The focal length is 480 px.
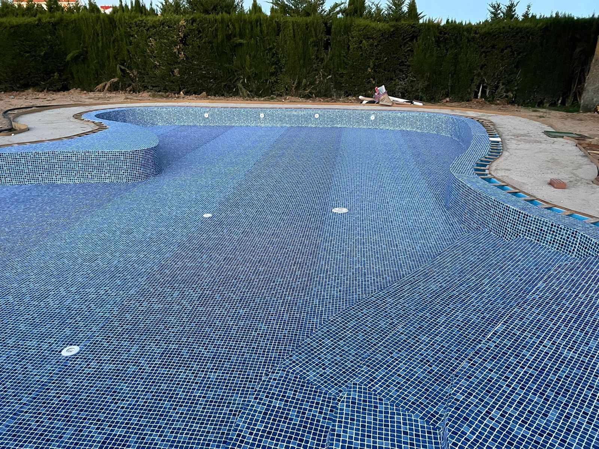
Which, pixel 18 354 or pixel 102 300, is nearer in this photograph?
pixel 18 354

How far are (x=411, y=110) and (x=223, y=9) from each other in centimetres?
704

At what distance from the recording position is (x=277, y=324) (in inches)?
110

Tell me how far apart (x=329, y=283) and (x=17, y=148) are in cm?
468

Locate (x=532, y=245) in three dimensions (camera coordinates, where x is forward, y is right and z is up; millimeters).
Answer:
(3602, 1738, -155)

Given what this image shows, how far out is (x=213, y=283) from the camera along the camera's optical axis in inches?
129

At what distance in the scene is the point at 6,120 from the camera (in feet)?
26.0

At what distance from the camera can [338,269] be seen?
3496 mm

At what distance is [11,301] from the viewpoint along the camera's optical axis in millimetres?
3023

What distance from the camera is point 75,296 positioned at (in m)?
3.09

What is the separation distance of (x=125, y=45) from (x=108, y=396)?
489 inches

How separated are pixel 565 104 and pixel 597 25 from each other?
75.2 inches

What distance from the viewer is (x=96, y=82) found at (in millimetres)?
13078

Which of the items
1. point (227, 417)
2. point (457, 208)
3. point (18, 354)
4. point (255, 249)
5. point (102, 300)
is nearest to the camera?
point (227, 417)

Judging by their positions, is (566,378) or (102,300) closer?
(566,378)

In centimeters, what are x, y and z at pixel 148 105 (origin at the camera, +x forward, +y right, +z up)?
(1063, -331, 261)

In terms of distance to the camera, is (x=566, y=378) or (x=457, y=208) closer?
(x=566, y=378)

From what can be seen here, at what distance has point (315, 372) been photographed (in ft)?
7.63

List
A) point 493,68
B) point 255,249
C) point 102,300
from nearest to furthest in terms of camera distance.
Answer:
point 102,300
point 255,249
point 493,68

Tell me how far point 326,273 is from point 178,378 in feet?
4.61

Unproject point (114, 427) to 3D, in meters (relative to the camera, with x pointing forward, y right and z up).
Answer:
(2.02, -0.77, -0.85)

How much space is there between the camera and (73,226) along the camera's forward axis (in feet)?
14.4

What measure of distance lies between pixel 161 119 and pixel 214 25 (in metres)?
3.60
